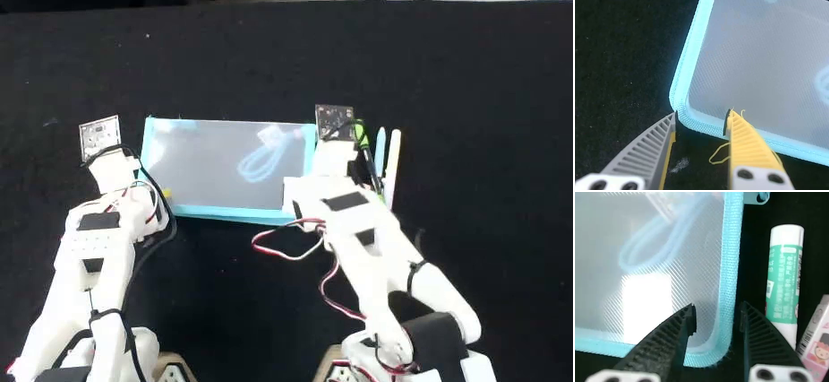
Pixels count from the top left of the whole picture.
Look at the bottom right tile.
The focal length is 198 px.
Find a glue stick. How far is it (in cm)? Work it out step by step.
Pixel: (783, 279)
Edges: (767, 285), (799, 287)
Apparent size = sqrt((799 - 767)^2 + (287 - 285)^2) = 32 px
Actual size ≈ 1.9 cm
Distance = focal length * actual size / apparent size = 198 * 1.9 / 32 = 11.8 cm
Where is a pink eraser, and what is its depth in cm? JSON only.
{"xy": [821, 331], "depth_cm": 11.4}
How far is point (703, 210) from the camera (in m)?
0.151
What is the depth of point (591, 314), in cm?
16.8
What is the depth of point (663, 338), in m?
0.099
